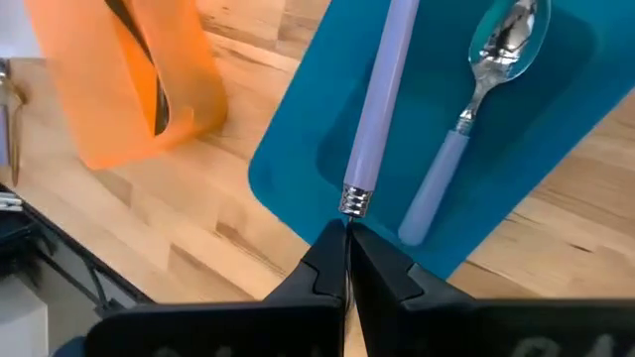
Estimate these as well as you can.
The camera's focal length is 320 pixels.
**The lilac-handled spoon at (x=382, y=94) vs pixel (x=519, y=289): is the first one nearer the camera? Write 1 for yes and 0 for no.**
1

